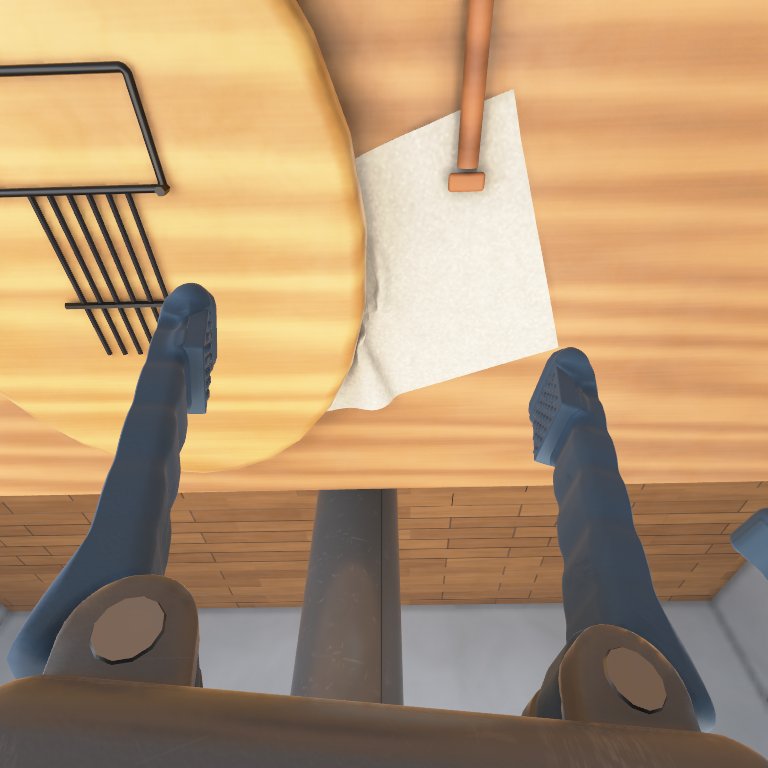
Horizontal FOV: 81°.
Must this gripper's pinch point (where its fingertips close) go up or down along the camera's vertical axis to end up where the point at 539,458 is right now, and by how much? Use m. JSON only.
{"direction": "down", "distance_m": 0.038}

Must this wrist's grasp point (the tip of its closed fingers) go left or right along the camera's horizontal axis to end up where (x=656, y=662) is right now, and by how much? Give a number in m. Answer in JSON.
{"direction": "right", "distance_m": 0.045}

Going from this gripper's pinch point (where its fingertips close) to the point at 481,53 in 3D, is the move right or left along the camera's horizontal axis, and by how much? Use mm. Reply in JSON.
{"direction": "right", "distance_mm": 63}

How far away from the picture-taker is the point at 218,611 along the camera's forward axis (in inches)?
93.24

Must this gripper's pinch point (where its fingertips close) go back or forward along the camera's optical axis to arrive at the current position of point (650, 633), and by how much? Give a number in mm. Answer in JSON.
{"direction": "back", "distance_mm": 96}

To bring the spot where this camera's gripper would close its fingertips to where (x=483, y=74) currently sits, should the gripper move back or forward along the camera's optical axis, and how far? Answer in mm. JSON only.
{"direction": "forward", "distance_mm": 121}

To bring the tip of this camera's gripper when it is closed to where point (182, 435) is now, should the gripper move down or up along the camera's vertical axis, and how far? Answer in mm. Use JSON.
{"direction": "down", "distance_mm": 27}

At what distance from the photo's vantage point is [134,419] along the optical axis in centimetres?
10.3

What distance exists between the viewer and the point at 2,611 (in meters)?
2.36

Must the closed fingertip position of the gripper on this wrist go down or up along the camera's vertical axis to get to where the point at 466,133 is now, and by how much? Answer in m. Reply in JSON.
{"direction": "up", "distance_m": 0.165}

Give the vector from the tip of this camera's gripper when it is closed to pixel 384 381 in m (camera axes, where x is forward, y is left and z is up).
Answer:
(0.301, -0.001, -0.010)

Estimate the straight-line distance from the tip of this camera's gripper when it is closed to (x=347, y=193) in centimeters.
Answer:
19.4

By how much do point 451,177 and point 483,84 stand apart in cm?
6.1

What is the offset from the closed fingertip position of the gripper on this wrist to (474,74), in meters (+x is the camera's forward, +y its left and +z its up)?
(0.120, -0.060, 0.191)

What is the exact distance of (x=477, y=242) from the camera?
1.275ft

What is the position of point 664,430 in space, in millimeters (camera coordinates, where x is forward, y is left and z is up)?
(535, -334, -55)

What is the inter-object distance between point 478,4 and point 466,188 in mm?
108

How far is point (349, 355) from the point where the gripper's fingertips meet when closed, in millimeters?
240

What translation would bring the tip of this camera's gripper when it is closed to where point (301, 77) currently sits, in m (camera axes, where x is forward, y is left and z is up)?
(0.101, 0.050, 0.177)
